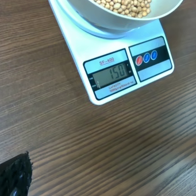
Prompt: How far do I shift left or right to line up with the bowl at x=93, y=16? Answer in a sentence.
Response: Compared with the fingertips, the bowl at x=93, y=16 sits off to the side by 3.0 centimetres to the left.

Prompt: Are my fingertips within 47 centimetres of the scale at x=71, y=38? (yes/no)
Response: yes

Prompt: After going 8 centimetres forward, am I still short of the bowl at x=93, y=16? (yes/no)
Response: yes

